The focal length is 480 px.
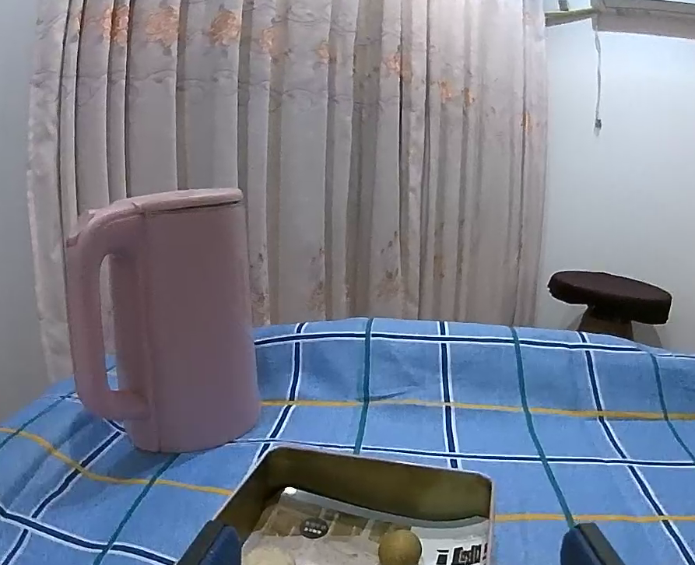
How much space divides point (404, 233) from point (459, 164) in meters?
0.436

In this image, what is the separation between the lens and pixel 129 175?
36.27 inches

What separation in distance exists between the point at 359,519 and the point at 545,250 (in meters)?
2.606

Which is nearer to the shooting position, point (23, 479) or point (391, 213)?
point (23, 479)

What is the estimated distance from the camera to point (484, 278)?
2.185 m

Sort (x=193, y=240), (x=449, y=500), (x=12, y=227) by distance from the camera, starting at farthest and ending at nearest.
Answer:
(x=12, y=227)
(x=193, y=240)
(x=449, y=500)

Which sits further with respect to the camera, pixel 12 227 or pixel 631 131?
pixel 631 131

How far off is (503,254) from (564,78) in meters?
1.170

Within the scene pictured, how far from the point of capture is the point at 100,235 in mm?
308

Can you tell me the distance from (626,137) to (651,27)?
71.1 centimetres

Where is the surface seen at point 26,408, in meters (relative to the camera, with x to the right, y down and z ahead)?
(-0.323, 0.101, 0.388)

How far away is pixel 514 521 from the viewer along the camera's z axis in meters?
0.273

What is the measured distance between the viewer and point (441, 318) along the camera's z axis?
188.7 cm

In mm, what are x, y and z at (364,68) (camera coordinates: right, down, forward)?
(37, -680, 1398)

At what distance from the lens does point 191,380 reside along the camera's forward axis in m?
0.374

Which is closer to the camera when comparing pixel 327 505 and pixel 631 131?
pixel 327 505

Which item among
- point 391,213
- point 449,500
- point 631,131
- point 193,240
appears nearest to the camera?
point 449,500

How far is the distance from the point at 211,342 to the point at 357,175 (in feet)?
3.861

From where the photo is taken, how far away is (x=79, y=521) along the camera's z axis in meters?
0.269

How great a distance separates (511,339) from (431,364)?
0.295ft

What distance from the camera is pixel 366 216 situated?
4.950 ft

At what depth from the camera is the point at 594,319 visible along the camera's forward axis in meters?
2.010

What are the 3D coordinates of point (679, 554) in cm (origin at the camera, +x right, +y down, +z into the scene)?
(21.7, 16.6, 21.9)
